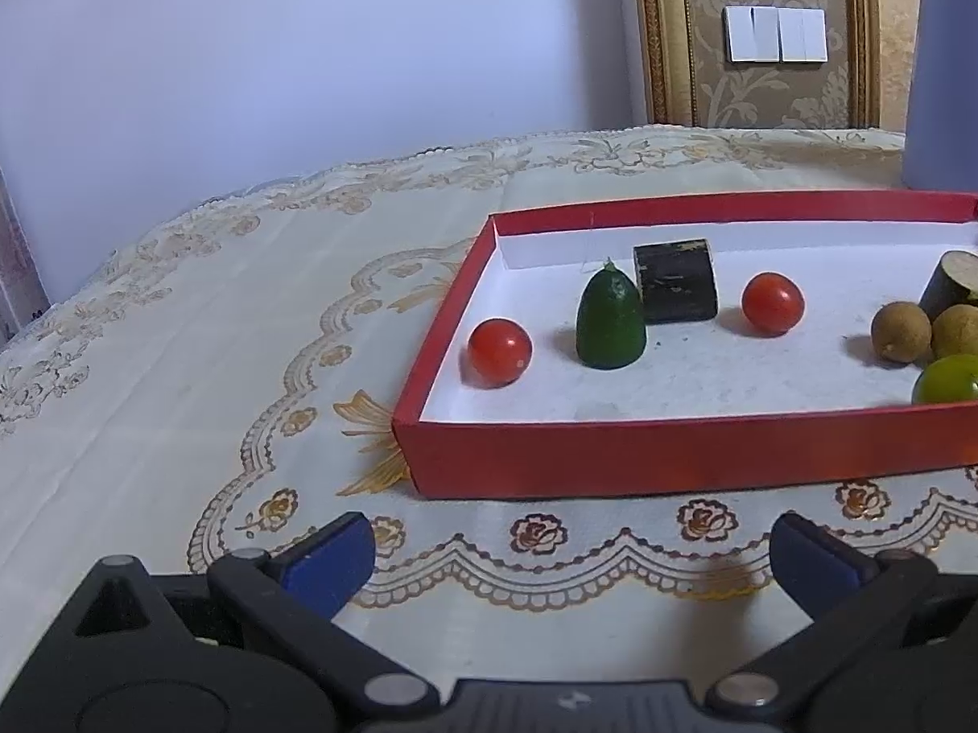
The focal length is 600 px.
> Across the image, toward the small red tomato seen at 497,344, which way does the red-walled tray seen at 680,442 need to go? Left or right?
left
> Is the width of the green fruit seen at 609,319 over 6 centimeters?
No.
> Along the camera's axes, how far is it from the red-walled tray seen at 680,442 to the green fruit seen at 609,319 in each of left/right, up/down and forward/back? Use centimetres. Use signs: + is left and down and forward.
(1.7, -4.2, 6.8)
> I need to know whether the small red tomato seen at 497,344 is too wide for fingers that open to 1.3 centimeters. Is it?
Yes.
